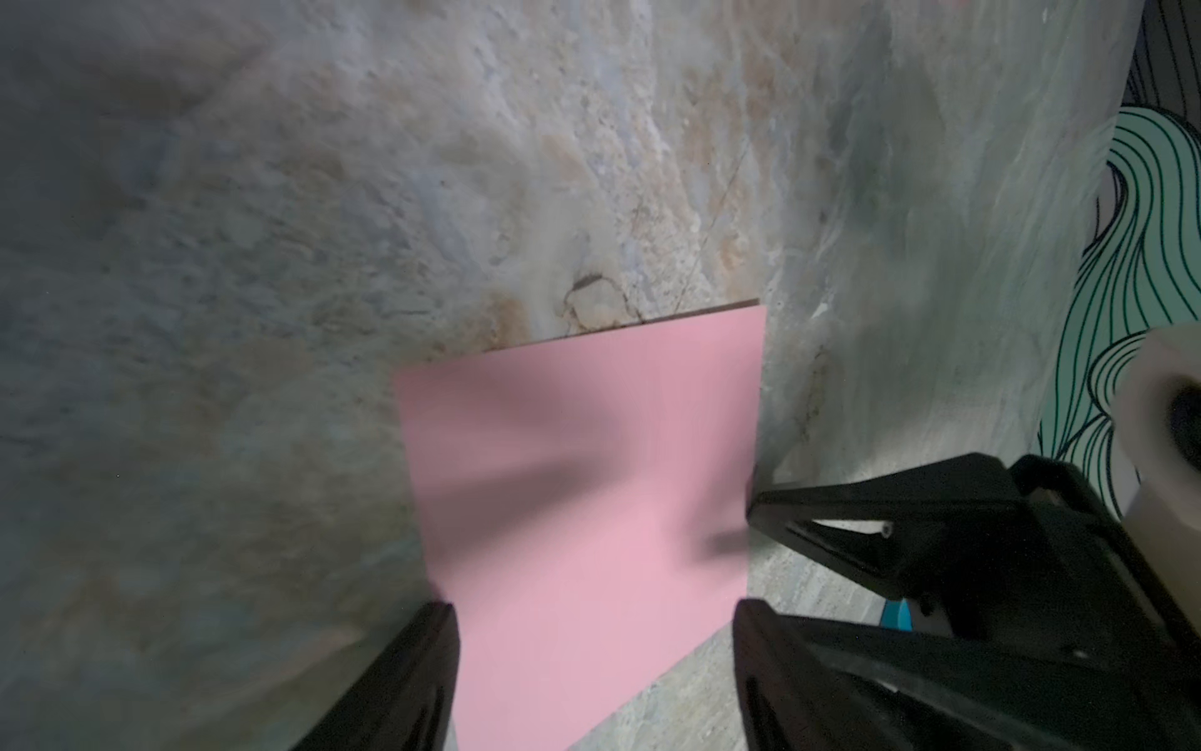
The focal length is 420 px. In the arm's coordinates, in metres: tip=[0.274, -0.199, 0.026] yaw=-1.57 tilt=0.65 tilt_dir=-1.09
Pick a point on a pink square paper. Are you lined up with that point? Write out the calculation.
Pink square paper: pixel (582, 447)
Going straight down, the gripper lands at: (546, 568)
Gap right in the picture ~ 0.011 m
Gap up in the picture ~ 0.030 m
Picture right, in the arm's axes = (cos(yaw), sin(yaw)) = (cos(-1.57), sin(-1.57)) = (0.001, -1.000)
Picture up, in the arm's axes = (-sin(yaw), cos(yaw)) = (1.000, 0.001)
Move = gap right * picture right + gap up * picture up = 0.011 * (0.001, -1.000) + 0.030 * (1.000, 0.001) = (0.030, -0.011) m
Goal = tip + move = (0.274, -0.199) + (0.030, -0.011) = (0.304, -0.210) m
Distance to move = sqrt(0.030**2 + (-0.011)**2) = 0.032 m
Lined up (within 0.02 m)? 0.032 >= 0.02, so no
